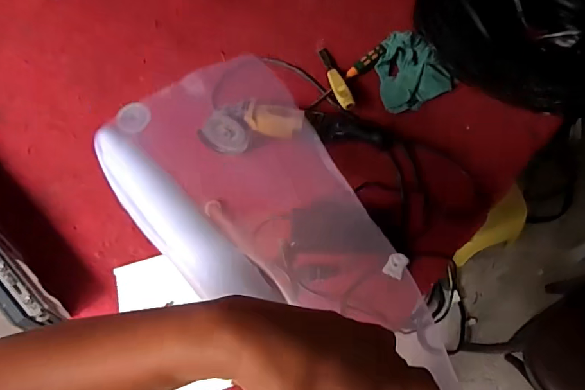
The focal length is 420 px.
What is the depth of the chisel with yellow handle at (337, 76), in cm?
89.9
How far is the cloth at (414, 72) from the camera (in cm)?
89.1
